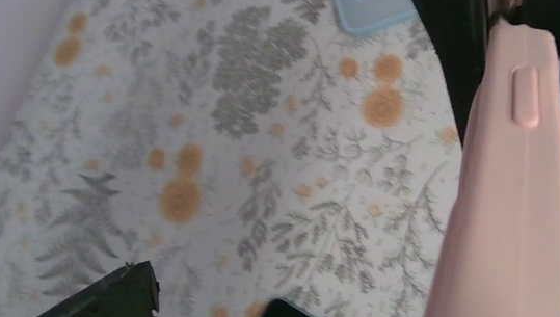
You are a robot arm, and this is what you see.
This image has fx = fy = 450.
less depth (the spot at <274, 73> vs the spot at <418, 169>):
the spot at <418, 169>
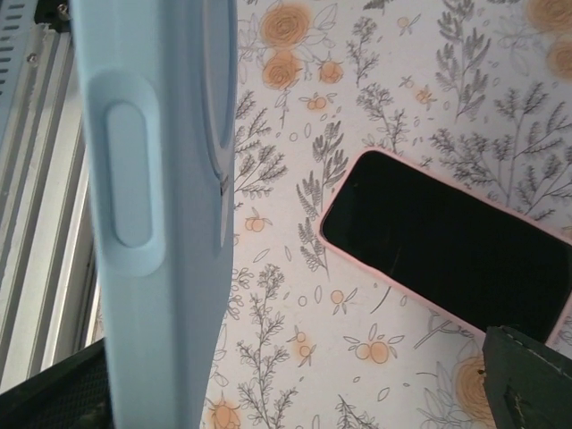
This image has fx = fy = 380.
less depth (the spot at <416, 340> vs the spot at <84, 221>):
the spot at <416, 340>
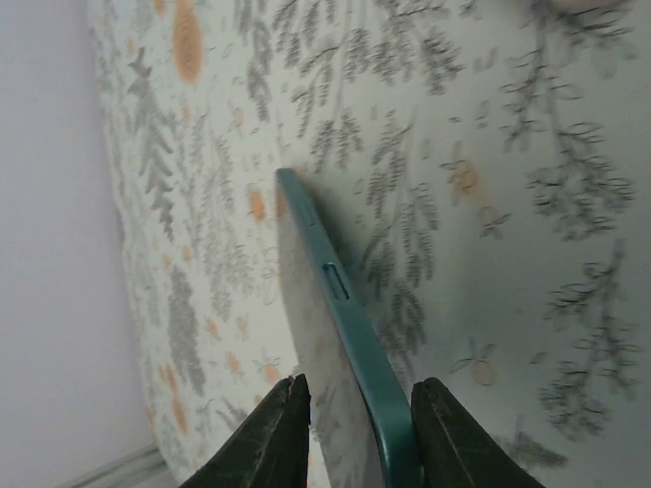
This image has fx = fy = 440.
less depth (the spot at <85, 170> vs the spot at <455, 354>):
the spot at <455, 354>
